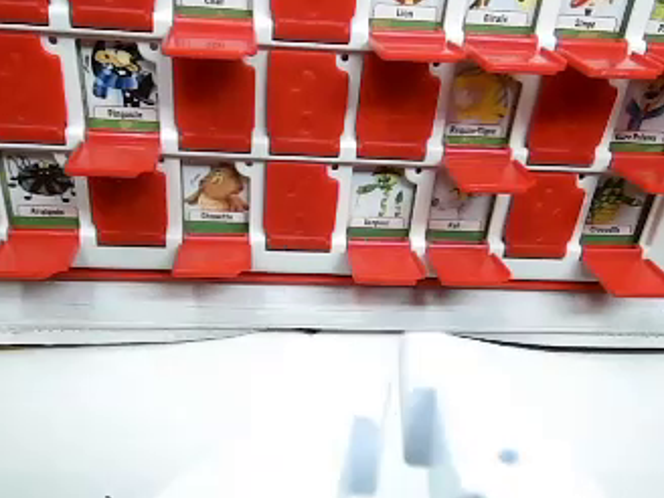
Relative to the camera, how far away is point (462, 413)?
0.261 ft

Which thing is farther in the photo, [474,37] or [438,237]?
[438,237]

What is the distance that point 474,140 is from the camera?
0.267 metres

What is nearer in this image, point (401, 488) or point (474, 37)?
point (474, 37)

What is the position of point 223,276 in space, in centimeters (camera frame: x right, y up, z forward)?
(-3.9, -1.0, 25.1)

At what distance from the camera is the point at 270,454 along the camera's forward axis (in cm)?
7.3

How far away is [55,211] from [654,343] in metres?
0.255

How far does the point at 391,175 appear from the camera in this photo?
10.52 inches

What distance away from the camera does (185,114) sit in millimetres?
243

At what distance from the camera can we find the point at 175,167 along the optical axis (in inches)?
10.05

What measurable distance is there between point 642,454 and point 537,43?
0.582 ft

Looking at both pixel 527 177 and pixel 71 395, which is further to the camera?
pixel 71 395

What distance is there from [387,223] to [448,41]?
0.076 metres

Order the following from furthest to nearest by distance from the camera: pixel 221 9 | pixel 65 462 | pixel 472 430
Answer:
pixel 65 462 → pixel 221 9 → pixel 472 430

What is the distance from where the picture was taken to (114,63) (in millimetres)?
241

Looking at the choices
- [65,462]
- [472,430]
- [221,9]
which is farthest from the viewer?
[65,462]

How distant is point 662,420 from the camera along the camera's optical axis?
0.995ft

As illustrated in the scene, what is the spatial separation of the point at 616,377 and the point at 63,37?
0.257m

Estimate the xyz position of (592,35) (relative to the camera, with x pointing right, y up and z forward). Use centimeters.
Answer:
(9.0, 7.4, 25.1)

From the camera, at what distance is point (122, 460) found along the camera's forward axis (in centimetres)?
27.1

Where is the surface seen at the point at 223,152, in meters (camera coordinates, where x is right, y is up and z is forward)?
(-0.039, 0.035, 0.253)

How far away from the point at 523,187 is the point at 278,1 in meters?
0.102

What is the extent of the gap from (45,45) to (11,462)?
0.512ft
